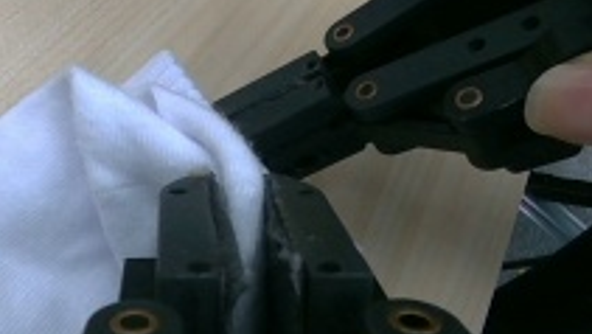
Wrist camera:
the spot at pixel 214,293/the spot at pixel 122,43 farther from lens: The spot at pixel 122,43.
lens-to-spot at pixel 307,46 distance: 22 centimeters.
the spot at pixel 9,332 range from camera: 11 centimeters.
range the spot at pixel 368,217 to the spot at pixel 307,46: 6 centimeters.
